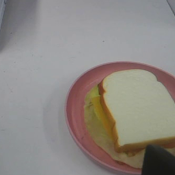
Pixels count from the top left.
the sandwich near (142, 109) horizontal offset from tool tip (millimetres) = 110 right
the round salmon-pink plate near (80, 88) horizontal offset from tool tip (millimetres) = 29 right
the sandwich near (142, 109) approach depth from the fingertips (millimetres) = 235
